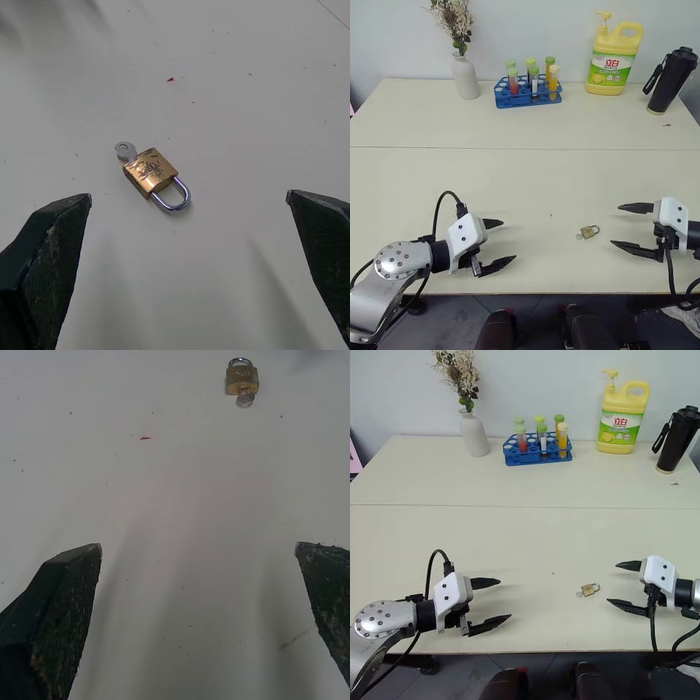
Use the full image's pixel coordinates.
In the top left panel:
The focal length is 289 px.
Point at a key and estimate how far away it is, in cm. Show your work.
Position in the image: (125, 151)
Edges: (116, 151), (136, 151)
Span in pixels = 136 - 116 = 20 px
True span: about 1.3 cm
Depth = focal length * true span / span in pixels = 289 * 1.3 / 20 = 18.8 cm
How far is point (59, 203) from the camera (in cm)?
8.7
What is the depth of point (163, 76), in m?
0.219
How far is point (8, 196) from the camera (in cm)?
15.5
